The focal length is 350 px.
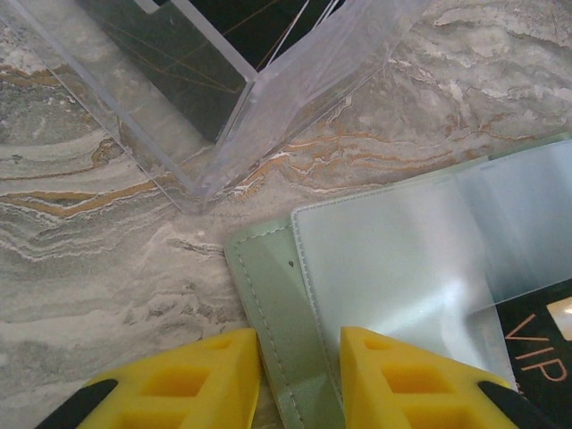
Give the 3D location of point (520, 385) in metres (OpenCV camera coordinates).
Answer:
(0.069, 0.051, 0.103)

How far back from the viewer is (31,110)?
3.82 inches

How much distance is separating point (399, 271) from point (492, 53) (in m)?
0.116

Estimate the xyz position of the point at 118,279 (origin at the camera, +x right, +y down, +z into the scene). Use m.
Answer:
(-0.045, 0.017, 0.091)

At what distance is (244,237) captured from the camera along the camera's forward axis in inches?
3.99

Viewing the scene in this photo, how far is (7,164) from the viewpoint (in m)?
0.092

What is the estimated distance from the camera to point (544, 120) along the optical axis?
0.489ft

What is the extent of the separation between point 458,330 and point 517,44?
0.445ft

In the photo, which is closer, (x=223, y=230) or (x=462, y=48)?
(x=223, y=230)

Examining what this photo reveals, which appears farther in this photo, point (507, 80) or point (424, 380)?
point (507, 80)

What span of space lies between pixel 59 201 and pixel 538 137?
0.577ft

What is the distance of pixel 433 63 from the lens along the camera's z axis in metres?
0.141

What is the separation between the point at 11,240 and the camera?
87mm

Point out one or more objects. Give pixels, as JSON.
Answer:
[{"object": "clear box", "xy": [250, 80]}]

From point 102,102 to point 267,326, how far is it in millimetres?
79

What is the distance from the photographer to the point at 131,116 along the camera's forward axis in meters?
0.101

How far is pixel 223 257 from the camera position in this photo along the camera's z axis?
0.099 metres

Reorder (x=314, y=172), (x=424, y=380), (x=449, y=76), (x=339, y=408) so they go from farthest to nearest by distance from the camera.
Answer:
(x=449, y=76), (x=314, y=172), (x=339, y=408), (x=424, y=380)
